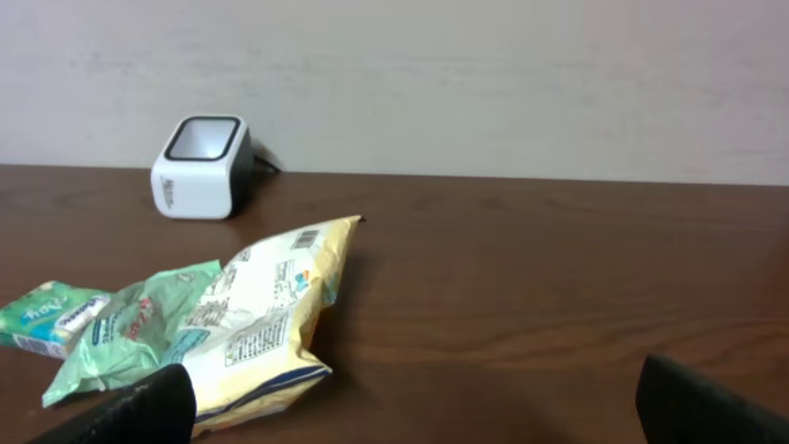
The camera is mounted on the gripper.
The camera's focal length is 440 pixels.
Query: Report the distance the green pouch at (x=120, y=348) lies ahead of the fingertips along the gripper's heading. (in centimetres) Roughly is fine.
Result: ~15 cm
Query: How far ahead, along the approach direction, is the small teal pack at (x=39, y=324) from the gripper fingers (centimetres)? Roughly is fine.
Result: ~18 cm
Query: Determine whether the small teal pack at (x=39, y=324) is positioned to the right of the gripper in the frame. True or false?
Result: false
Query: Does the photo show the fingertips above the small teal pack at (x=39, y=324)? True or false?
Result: false
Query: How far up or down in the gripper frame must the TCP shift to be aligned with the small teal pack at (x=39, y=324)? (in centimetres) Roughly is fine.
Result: down 11 cm
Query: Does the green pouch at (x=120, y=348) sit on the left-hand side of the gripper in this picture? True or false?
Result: true
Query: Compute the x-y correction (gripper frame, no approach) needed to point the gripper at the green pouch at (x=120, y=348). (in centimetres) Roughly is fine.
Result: left 18 cm and down 11 cm
